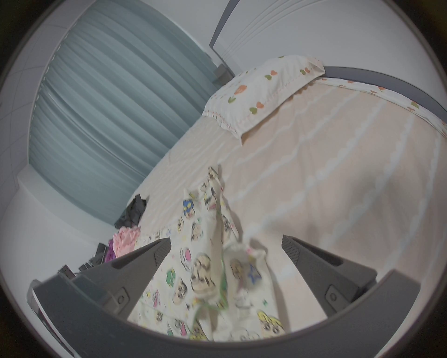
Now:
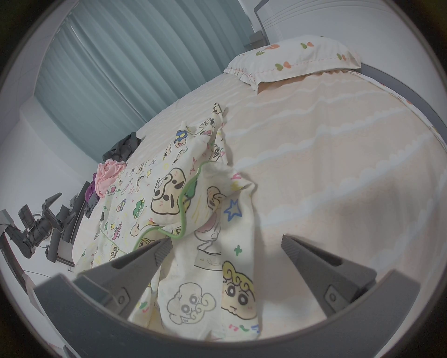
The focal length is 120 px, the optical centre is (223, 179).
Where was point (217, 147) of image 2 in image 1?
[225, 219]
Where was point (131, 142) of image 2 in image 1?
[138, 205]
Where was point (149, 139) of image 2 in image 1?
[155, 201]
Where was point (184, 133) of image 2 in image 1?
[190, 202]
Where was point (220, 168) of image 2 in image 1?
[236, 248]
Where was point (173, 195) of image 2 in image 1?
[206, 277]
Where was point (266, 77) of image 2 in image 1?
[245, 126]
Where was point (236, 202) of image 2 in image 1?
[254, 267]
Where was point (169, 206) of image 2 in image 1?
[206, 285]
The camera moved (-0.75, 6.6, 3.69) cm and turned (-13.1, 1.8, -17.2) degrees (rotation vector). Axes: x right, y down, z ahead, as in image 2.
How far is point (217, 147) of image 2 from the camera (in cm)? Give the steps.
In image 1: (225, 219)
Lens distortion: small
Corrected for the turn = (225, 219) rotated by (13.1, -1.8, 17.2) degrees = (214, 189)
Shift in y = 189 − 147 = 42 px
Pixels from centre = 189 − 179 = 10 px
Depth = (focal length × move down − pixels from centre × move ahead) / shift = (120 × 6.6 − 10 × 3.69) / 42 = (792 − 36.9) / 42 = 755.1 / 42 = 18.0 cm
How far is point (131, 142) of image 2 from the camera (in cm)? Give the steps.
In image 1: (138, 205)
Lens distortion: too large to triangulate
Estimated depth ≈ 55.2 cm
